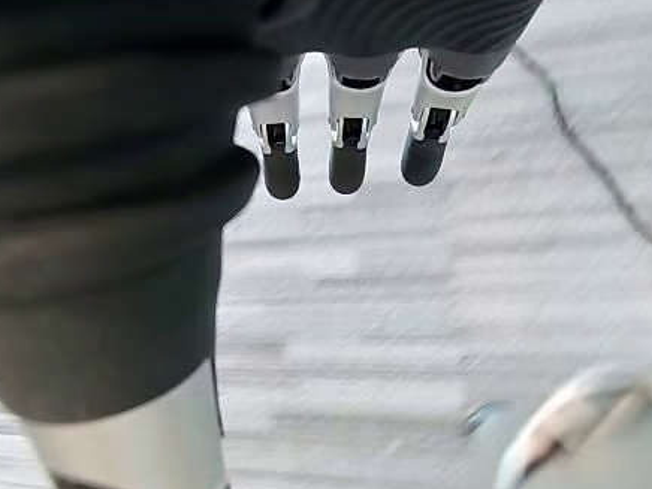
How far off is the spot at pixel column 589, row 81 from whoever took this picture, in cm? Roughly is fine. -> around 55 centimeters
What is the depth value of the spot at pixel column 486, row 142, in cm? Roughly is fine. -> around 57 centimeters
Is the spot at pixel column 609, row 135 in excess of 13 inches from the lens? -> yes
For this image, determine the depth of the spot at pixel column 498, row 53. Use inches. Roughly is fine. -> around 4 inches
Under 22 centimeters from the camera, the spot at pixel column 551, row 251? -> no
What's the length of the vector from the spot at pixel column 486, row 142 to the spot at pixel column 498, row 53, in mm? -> around 502 millimeters
